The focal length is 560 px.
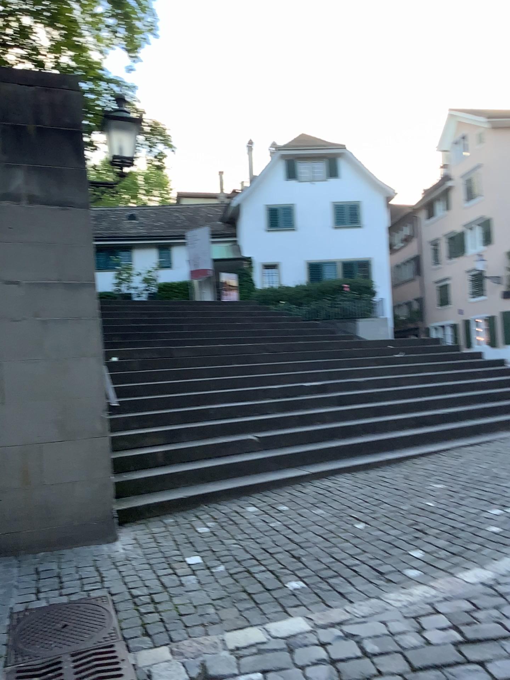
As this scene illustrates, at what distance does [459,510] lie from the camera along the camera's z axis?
4176mm

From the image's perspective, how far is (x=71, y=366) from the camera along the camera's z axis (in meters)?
4.12

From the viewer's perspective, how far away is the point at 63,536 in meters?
3.96

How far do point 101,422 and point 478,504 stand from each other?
287cm

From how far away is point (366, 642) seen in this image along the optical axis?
254 cm

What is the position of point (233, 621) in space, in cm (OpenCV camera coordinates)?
(-10, 145, 283)

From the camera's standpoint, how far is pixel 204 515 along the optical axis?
4.43 meters

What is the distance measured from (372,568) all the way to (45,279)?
9.72ft

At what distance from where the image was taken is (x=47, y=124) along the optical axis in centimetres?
422

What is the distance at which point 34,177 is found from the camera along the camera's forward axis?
4.16m

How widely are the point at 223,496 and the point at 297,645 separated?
2259mm

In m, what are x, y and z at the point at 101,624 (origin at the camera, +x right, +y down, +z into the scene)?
(-0.77, 1.46, 2.83)

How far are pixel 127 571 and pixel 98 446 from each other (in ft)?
3.21

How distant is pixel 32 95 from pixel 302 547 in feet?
12.4

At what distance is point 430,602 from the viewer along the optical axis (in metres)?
2.90

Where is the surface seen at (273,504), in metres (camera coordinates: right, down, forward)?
(0.16, 1.39, 4.57)

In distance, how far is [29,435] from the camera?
398cm
